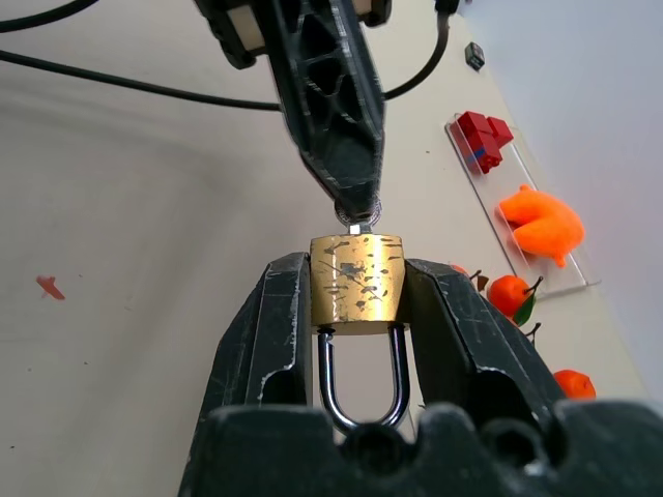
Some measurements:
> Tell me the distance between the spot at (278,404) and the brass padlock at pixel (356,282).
Approx. 40 mm
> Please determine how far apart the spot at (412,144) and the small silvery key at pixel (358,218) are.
Approx. 379 mm
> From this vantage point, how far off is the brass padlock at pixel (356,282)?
Approx. 98 mm
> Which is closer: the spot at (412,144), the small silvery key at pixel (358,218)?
The small silvery key at pixel (358,218)
